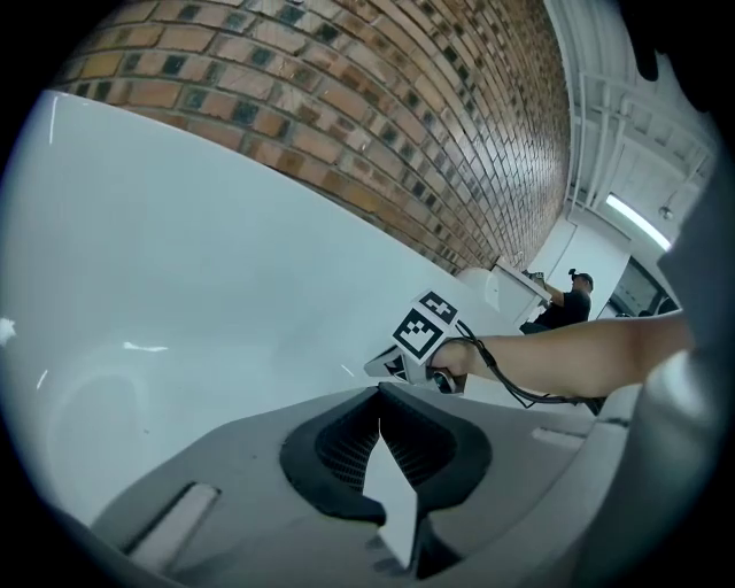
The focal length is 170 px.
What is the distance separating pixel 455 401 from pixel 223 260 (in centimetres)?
40.8

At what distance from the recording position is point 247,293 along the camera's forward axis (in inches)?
13.25

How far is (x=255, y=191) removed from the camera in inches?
10.03

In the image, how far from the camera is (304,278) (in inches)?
15.65

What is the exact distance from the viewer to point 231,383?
30.2cm

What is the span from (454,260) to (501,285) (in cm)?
70.0

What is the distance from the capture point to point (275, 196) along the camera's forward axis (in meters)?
0.281

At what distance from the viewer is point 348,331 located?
50.4 centimetres

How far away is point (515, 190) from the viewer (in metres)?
0.741

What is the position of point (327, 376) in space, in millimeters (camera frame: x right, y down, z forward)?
(-118, 228, 449)

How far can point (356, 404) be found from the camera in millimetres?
81

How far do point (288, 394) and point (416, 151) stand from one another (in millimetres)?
733

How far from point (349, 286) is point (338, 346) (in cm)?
17.9

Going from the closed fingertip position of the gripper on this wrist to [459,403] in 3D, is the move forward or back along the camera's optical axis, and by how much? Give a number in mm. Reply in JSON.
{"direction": "back", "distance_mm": 39}

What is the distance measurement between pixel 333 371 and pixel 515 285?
1419mm

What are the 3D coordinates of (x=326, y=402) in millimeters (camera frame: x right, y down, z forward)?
(-24, 58, 83)

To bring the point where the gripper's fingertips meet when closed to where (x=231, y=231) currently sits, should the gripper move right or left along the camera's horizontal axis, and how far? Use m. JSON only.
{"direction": "left", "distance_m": 0.268}

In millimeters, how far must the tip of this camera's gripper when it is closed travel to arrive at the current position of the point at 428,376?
149

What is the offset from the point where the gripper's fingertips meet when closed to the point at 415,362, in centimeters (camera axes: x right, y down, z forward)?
(5.2, 3.7, 10.9)

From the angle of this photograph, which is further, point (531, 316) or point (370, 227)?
point (531, 316)

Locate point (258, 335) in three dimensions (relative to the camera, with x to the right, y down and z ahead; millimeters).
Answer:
(-274, 102, 378)

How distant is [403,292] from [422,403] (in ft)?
1.503

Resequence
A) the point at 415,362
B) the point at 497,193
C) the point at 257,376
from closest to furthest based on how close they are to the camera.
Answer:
the point at 415,362 < the point at 257,376 < the point at 497,193

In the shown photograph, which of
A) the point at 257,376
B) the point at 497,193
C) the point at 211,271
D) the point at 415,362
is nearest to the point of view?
the point at 415,362

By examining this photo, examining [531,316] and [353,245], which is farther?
[531,316]

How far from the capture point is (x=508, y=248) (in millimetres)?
1202

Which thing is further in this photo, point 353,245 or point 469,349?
point 353,245
